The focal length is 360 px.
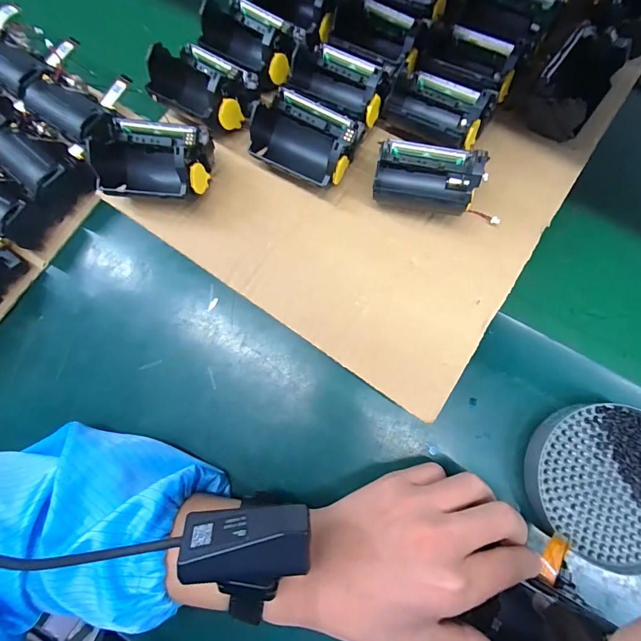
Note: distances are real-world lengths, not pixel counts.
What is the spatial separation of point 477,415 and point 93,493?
0.28 metres

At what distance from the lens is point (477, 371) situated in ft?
0.96

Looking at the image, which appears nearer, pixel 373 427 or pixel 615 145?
pixel 373 427

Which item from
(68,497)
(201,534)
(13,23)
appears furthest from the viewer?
(13,23)

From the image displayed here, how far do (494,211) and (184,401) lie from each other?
28.6 cm

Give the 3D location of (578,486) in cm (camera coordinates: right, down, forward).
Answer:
(19.2, 12.3, 26.8)

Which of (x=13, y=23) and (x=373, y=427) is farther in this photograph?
(x=13, y=23)

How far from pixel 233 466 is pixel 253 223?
188 millimetres

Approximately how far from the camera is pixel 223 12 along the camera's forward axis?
0.28 metres

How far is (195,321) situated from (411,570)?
235mm

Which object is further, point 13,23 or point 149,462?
point 13,23

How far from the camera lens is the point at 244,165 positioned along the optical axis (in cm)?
27.8

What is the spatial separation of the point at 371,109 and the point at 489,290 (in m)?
0.16

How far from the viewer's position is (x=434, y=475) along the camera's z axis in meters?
0.26

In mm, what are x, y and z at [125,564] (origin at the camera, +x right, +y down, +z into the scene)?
(-113, 141, 209)

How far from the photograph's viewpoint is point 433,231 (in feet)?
0.88

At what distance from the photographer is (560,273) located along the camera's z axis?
320 millimetres

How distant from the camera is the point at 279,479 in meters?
0.28

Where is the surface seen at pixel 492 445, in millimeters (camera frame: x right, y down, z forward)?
(136, 99, 284)

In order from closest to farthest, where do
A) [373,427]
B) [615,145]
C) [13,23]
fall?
[373,427], [13,23], [615,145]

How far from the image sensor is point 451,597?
200 mm

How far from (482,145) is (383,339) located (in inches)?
7.08

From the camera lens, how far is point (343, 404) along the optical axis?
0.966 ft
